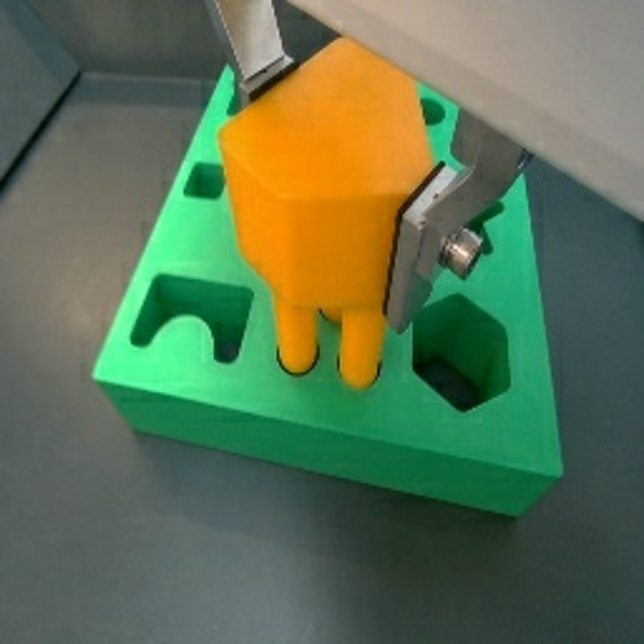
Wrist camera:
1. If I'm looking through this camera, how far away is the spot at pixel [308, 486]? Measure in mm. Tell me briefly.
Its depth is about 220 mm.
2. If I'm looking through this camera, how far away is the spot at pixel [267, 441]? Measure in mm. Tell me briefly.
Its depth is about 206 mm.
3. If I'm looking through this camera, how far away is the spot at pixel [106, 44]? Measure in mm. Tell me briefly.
Its depth is about 396 mm.
